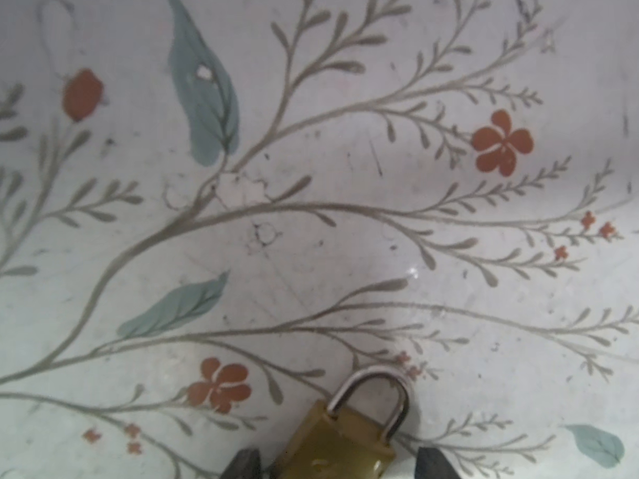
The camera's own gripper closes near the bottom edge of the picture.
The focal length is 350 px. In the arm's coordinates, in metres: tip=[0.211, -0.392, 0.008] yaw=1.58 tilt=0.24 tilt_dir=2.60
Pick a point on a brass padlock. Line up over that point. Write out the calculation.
Brass padlock: pixel (328, 469)
Going straight down, the gripper lands at: (335, 469)
Offset right in the image ≈ -0.002 m
Offset up in the image ≈ 0.003 m
Image right, in the arm's axes = (cos(yaw), sin(yaw)) = (cos(1.58), sin(1.58)) = (-0.009, 1.000)
Image up, in the arm's axes = (-sin(yaw), cos(yaw)) = (-1.000, -0.009)
Move = offset right × image right + offset up × image up = -0.002 × (-0.009, 1.000) + 0.003 × (-1.000, -0.009) = (-0.003, -0.002) m
New position = tip + move = (0.211, -0.392) + (-0.003, -0.002) = (0.208, -0.394) m
Distance to move = √((-0.003)² + (-0.002)²) = 0.004 m
Lined up before the move (within 0.02 m)? 0.004 < 0.02, so yes
